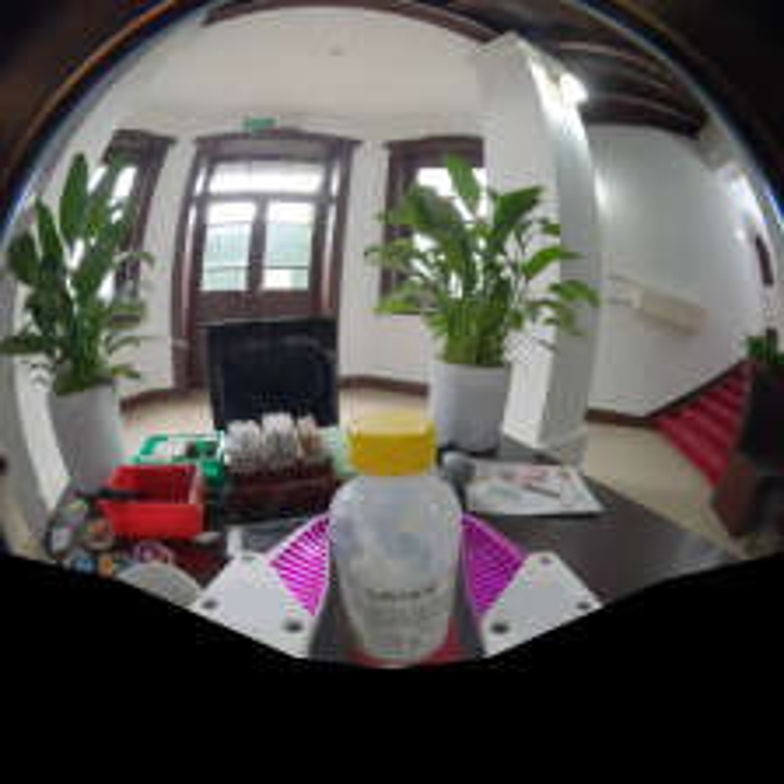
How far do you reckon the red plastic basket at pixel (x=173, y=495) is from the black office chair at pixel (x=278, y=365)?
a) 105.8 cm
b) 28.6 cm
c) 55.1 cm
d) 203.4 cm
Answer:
c
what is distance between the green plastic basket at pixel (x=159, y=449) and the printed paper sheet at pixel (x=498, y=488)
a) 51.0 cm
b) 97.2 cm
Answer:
a
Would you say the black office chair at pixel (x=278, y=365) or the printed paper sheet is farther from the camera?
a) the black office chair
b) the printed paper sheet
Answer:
a
